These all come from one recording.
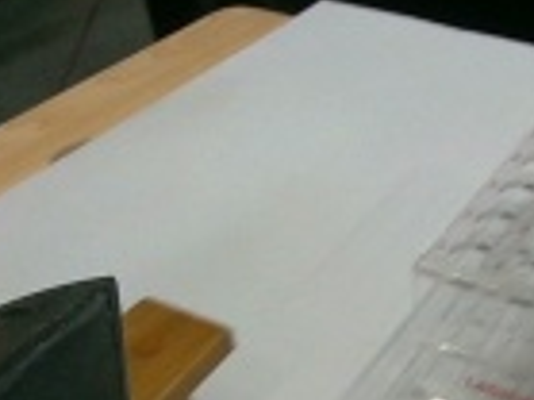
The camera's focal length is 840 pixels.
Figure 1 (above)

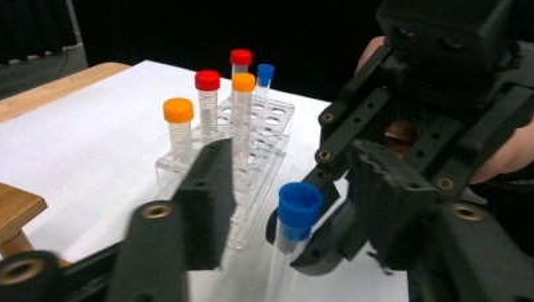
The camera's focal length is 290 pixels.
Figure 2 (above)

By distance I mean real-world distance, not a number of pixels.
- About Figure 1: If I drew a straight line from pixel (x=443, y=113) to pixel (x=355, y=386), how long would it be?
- I get 0.243 m.
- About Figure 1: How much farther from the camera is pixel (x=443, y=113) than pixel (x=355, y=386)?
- Something like 0.186 m.
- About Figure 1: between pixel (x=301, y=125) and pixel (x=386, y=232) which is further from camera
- That would be pixel (x=301, y=125).
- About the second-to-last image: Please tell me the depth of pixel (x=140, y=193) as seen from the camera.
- It's about 0.497 m away.
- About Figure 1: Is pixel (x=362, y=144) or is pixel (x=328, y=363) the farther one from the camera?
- Farther: pixel (x=362, y=144)
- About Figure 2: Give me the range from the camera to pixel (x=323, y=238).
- About 0.117 m.
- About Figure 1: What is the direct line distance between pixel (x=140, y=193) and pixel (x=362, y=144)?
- roughly 0.133 m
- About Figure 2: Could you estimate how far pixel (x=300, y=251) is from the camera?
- Maybe 0.119 m.
